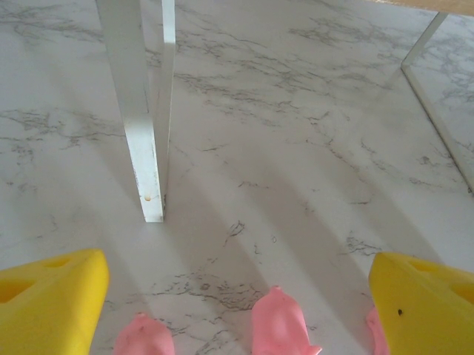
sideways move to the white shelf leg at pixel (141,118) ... 40 millimetres to the left.
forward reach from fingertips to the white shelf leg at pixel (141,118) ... 44 millimetres.
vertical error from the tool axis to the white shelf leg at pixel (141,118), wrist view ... 35 millimetres up.
